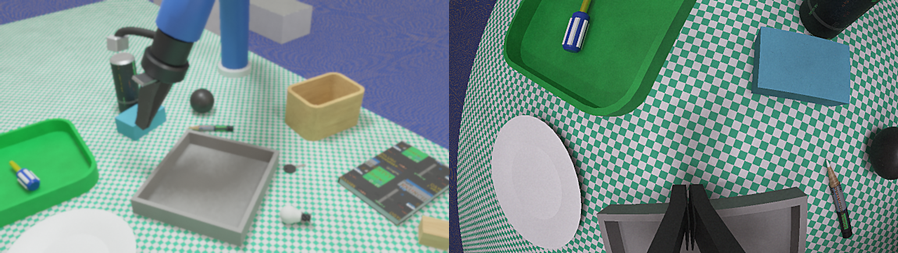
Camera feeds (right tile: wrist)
1. Project the fingertip-to-screwdriver vector onto the approach axis: how long is it? Answer in centimetres. Number only.
14.9
2. Pick whichever of the block and the plate is closer to the fingertips.
block
3. Which horizontal and vertical shift centers the end effector on the screwdriver? Answer in centimetres. Number only. Count right and down as positive.
(-11.8, -10.9)
4. What is the distance between the camera and the marker? Answer in centimetres. Number only.
18.0
5. What's the horizontal offset of the marker from the tool tip in this view? Answer in centimetres. Number only. Count right as positive.
16.9
6. Aligning with the tray located at column 601, row 50. Lateral correction? Vertical correction? Answer in centimetres. Number only. Count right and down as positive.
(-9.0, -8.1)
7. To get my fingers lined up with the ball, which way and how far do I move sideways? Answer in centimetres. Number only. Count right as positive.
19.7
